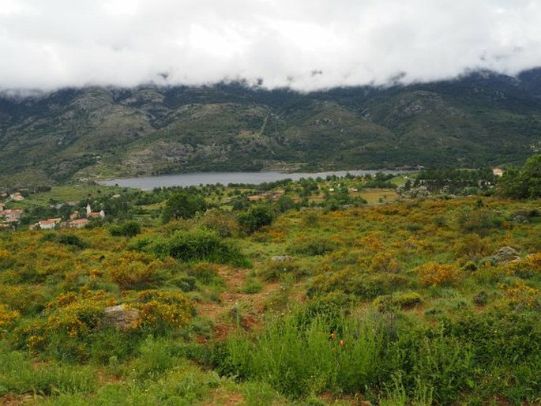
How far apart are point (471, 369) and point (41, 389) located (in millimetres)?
7566

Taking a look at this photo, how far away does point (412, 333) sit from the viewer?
7.55 metres

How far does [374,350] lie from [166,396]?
12.3 feet

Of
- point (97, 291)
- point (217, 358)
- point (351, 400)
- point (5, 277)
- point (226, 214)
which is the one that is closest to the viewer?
point (351, 400)

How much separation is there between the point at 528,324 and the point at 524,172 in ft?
135

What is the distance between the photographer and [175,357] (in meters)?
7.73

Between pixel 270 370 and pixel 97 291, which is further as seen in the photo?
pixel 97 291

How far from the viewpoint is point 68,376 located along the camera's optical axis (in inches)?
271

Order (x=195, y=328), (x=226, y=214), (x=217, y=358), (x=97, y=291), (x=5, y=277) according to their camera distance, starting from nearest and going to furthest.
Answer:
(x=217, y=358), (x=195, y=328), (x=97, y=291), (x=5, y=277), (x=226, y=214)

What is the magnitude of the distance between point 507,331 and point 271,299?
247 inches

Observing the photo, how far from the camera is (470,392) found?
621cm

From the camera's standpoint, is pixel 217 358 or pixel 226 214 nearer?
pixel 217 358

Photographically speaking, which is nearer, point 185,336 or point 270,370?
point 270,370

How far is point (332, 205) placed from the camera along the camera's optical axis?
4581 centimetres

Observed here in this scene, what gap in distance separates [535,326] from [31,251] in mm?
19916

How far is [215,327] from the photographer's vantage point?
9.74m

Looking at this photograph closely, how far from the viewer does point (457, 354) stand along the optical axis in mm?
6762

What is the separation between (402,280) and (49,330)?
33.1 feet

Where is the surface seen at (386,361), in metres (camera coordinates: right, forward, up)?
(2.13, 6.89, -2.90)

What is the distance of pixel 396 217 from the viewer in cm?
3120

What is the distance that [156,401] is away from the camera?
5816mm

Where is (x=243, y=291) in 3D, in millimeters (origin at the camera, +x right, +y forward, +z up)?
(-951, 13328, -3147)

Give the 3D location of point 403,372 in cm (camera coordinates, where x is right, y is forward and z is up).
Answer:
(234, 660, -297)
